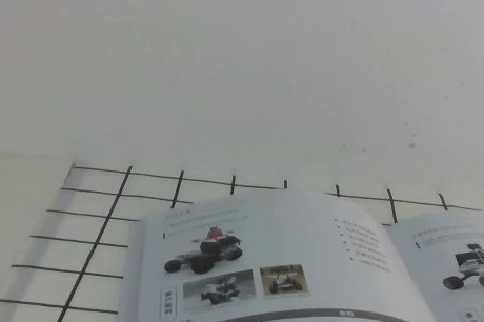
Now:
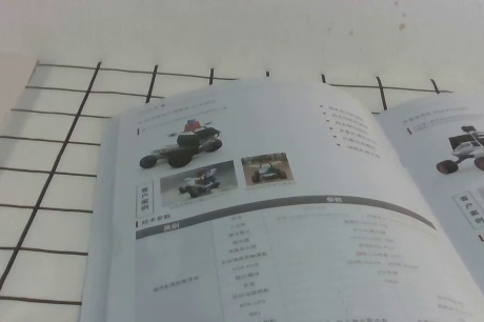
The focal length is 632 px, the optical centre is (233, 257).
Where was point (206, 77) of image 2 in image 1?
[228, 184]
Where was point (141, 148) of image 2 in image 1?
[166, 253]
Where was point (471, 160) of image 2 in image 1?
[476, 277]
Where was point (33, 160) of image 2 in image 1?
[64, 260]
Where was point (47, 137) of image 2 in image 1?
[79, 238]
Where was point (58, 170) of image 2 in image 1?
[87, 271]
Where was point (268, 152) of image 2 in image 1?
[285, 263]
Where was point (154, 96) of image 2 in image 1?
[179, 201]
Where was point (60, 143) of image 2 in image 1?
[90, 244]
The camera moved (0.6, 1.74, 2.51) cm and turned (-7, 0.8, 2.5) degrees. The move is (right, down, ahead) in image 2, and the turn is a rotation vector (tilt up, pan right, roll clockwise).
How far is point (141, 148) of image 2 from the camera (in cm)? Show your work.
Match in image 1: (166, 253)
Lens distortion: small
Without the rotation = (166, 253) rotated by (7, -0.8, -2.5) degrees = (155, 178)
Disparity in y = 178 - 148 = 30 px
Pixels from centre = 178 - 257 = -79 px
Depth = (focal length * move down - pixels from centre * move ahead) / disparity = (632 * 1.74 - (-79) * 2.51) / 30 = (1099.68 - (-198.29)) / 30 = 1297.97 / 30 = 43.3 cm
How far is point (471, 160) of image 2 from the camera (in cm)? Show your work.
Match in image 1: (476, 277)
Lens distortion: small
Without the rotation = (476, 277) rotated by (7, -0.8, -2.5) degrees = (466, 189)
Disparity in y = 189 - 160 = 29 px
Pixels from centre = 189 - 257 = -68 px
Depth = (focal length * move down - pixels from centre * move ahead) / disparity = (632 * 1.74 - (-68) * 2.51) / 29 = (1099.68 - (-170.68)) / 29 = 1270.36 / 29 = 43.8 cm
